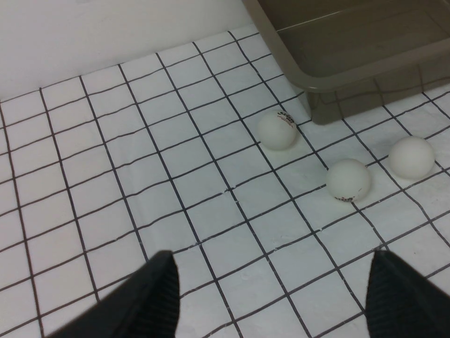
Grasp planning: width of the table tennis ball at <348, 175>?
0.040m
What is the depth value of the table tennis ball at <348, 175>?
0.378m
